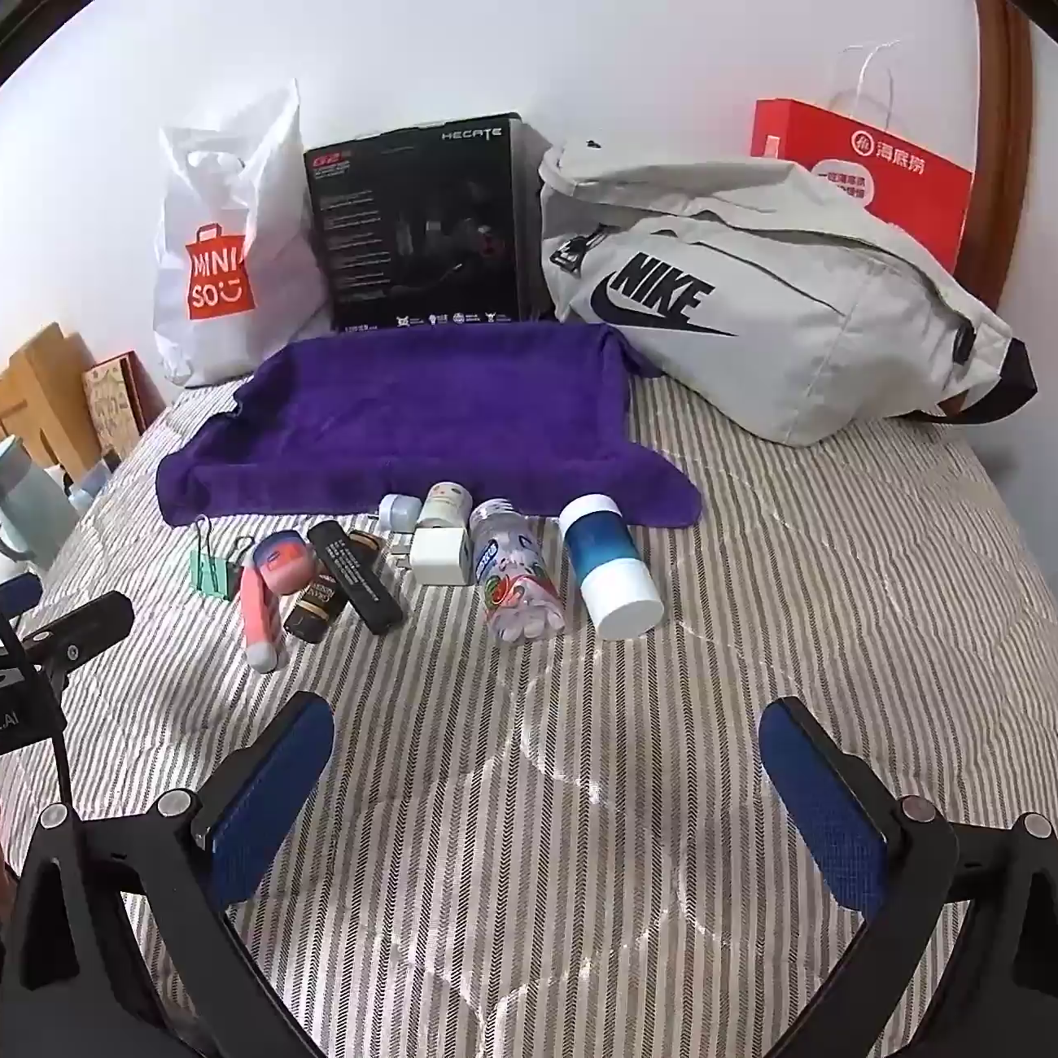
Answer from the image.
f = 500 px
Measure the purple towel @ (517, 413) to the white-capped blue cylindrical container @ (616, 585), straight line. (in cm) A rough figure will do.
20 cm
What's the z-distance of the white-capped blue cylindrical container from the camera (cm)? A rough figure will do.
24 cm
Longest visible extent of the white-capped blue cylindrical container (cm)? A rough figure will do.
8 cm
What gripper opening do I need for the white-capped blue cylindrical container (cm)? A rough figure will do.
3 cm
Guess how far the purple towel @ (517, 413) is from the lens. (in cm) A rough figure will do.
38 cm
